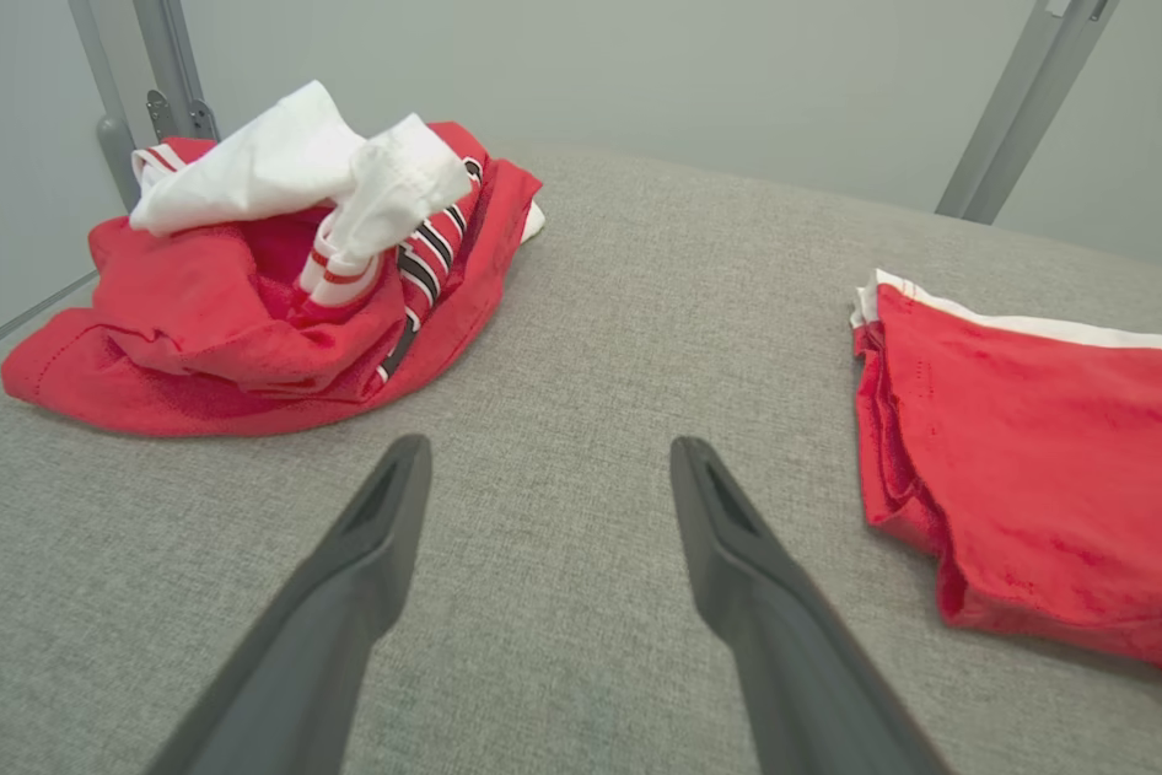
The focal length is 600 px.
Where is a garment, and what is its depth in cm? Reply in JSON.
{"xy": [267, 323], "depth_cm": 17.1}
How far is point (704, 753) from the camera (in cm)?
14.3
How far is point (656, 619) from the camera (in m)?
0.164
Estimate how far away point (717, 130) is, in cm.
66.6
